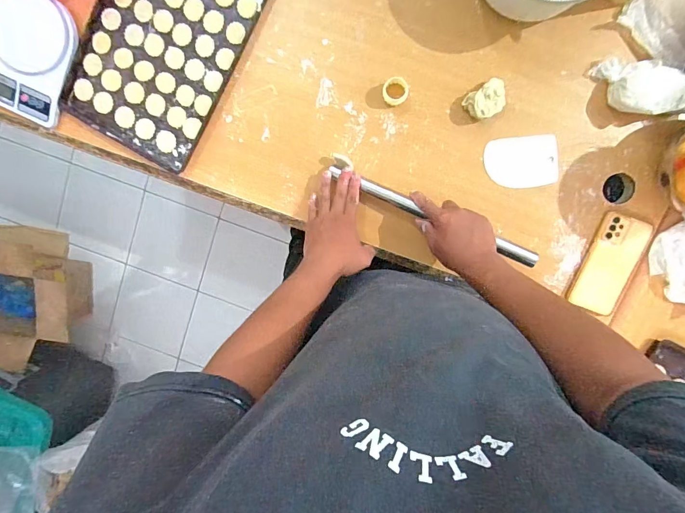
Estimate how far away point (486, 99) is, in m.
0.577
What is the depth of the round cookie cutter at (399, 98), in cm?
60.8
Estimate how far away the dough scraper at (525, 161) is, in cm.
62.0
